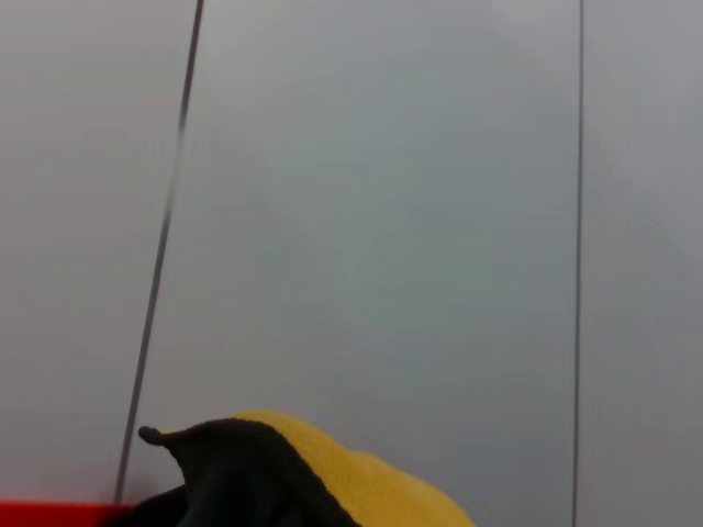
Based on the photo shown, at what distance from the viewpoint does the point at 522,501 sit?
520 millimetres

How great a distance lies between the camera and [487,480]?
506mm

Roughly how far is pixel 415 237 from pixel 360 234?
4.9 cm

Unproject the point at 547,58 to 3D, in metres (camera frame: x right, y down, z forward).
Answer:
(0.186, -0.191, 0.618)

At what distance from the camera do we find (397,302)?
1.608ft

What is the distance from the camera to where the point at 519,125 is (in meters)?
0.586

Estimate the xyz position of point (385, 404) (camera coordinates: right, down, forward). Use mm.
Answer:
(29, 97, 471)

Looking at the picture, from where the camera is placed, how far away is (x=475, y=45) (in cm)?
57.2

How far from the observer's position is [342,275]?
1.543 feet

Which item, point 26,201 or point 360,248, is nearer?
point 26,201

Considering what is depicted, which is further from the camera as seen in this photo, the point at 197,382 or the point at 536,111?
the point at 536,111

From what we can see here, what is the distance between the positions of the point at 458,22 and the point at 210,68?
23.3 cm

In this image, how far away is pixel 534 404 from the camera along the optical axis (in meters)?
0.543

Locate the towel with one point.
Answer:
[352,482]

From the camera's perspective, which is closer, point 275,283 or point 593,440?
point 275,283

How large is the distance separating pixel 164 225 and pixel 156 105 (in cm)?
7.6

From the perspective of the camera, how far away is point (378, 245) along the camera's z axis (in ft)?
1.608

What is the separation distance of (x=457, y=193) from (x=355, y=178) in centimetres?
9.6
